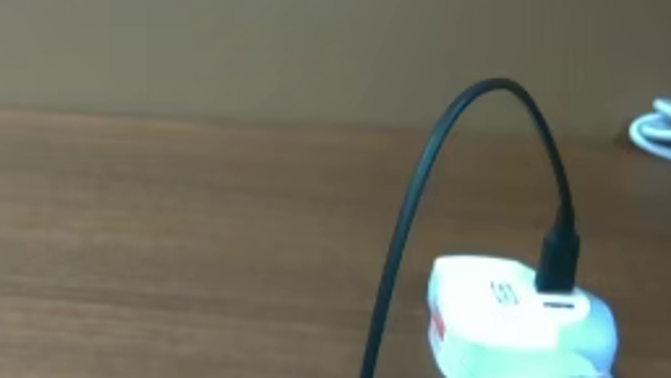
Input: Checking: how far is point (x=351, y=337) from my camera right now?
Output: About 42.9 centimeters
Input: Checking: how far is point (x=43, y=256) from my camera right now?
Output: About 45.1 centimeters
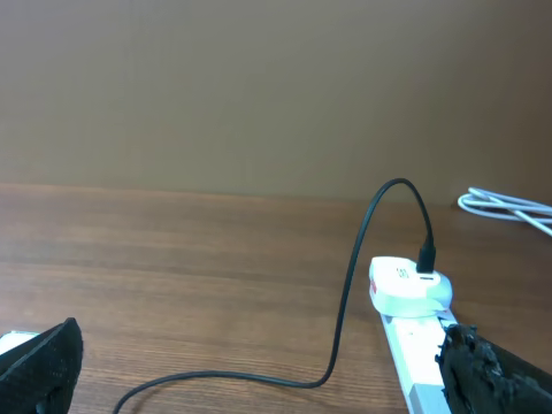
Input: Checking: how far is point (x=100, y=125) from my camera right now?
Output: About 60.2 centimeters
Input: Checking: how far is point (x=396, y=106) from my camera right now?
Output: About 59.0 centimeters
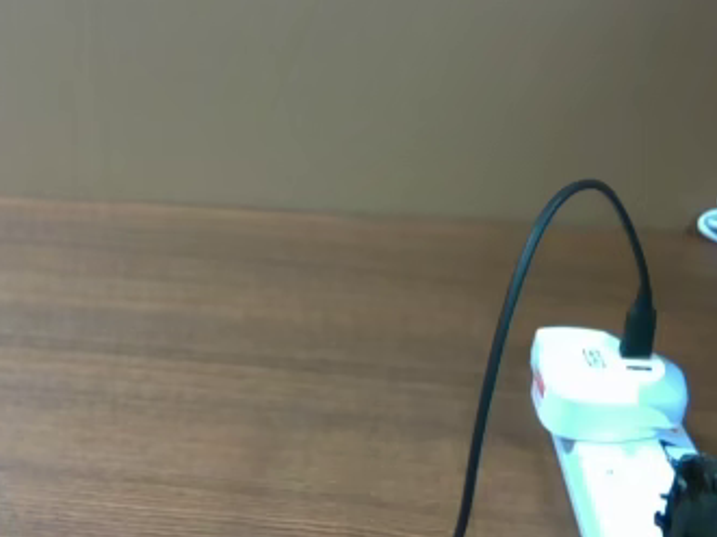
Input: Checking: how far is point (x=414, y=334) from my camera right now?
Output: About 47.8 centimeters
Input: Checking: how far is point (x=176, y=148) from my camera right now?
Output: About 62.3 centimeters
